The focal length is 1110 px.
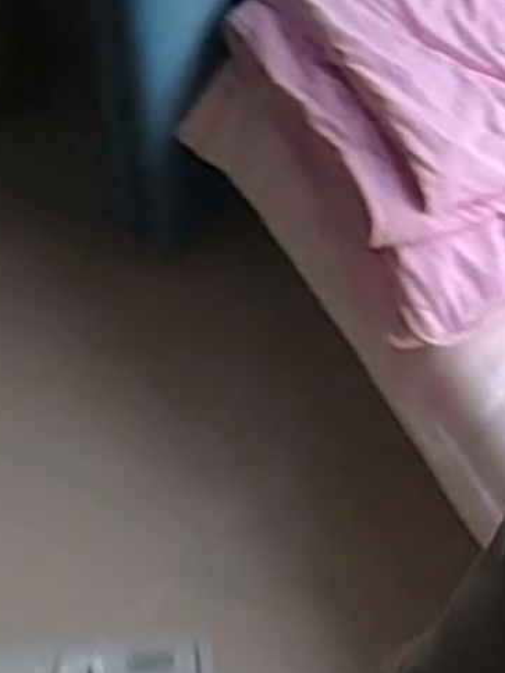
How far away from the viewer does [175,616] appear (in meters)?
1.516

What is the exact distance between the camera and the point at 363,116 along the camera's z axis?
1280 millimetres

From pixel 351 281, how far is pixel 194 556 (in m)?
0.497

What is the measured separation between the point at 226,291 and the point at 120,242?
0.195m

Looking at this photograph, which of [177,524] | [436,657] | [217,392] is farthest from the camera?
[217,392]

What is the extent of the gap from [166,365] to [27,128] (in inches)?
17.95

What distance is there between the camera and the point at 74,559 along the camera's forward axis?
155.0cm

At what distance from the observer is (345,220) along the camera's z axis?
128.5 centimetres

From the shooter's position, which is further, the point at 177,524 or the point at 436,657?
the point at 177,524

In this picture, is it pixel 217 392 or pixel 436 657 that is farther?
pixel 217 392

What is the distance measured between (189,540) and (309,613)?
0.207 m

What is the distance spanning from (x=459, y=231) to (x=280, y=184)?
278 millimetres

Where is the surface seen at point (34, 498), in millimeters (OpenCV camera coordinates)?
(-310, 231, 1591)

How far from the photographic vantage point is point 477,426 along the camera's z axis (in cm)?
125.9

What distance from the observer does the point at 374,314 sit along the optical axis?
1289 mm

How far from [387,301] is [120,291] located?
65.8cm

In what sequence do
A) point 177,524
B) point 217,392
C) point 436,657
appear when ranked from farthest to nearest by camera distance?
point 217,392
point 177,524
point 436,657

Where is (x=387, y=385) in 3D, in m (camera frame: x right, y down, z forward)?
(0.162, 0.059, 1.322)

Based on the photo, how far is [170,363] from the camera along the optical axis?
5.890 feet

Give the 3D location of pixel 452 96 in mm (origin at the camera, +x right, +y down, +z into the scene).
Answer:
(234, -279, 1286)

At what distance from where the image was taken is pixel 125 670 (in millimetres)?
1380

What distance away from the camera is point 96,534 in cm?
156.7
